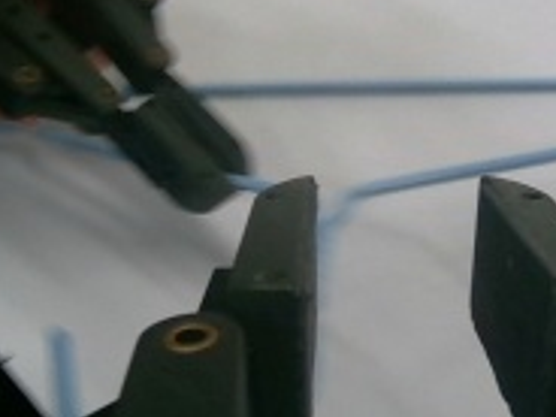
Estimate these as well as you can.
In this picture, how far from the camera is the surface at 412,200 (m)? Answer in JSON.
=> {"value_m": 0.249}
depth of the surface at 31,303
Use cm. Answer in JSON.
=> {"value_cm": 26.1}
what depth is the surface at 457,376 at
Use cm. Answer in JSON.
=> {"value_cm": 21.3}
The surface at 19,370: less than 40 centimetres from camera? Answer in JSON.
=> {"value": true}
